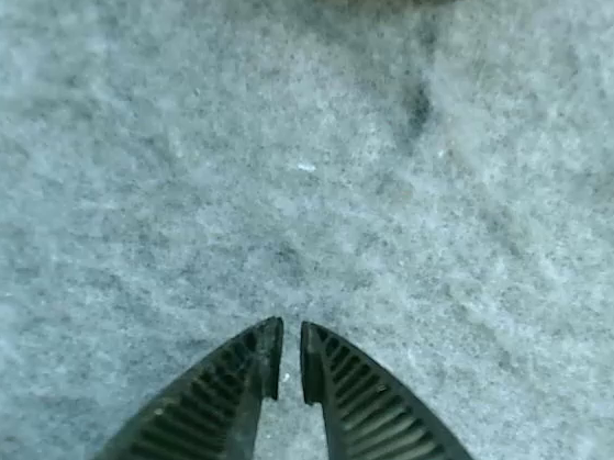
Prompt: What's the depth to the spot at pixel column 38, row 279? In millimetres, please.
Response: I'd say 127 mm.

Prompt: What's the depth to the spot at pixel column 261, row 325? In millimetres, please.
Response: I'd say 119 mm.

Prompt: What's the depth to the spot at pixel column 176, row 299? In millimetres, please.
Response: I'd say 130 mm.

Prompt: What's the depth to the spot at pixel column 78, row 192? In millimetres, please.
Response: I'd say 130 mm.

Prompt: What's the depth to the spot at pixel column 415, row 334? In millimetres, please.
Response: I'd say 135 mm.

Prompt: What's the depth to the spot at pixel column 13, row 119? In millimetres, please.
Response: I'd say 131 mm.

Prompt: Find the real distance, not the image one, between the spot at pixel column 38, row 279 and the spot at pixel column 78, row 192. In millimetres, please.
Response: I'd say 24 mm.

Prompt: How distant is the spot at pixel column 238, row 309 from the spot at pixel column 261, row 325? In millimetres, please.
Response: About 14 mm, straight-line.

